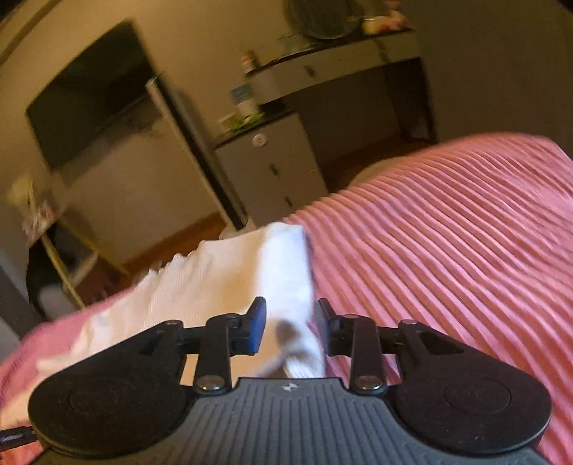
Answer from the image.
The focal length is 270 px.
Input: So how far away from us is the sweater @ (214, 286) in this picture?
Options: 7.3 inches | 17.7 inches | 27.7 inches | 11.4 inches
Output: 11.4 inches
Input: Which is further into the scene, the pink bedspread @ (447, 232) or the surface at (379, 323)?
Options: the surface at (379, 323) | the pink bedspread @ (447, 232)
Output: the pink bedspread @ (447, 232)
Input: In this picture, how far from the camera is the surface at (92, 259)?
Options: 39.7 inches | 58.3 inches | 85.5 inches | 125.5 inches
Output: 58.3 inches
